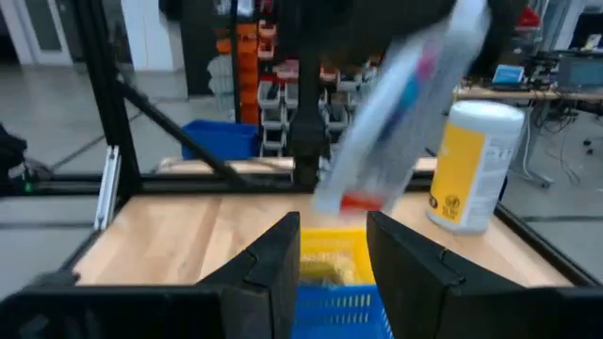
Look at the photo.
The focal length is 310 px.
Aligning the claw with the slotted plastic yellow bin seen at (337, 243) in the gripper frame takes 4.0 centimeters to the right and 20.0 centimeters down.
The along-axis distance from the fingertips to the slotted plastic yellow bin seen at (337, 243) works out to 28.5 centimeters.
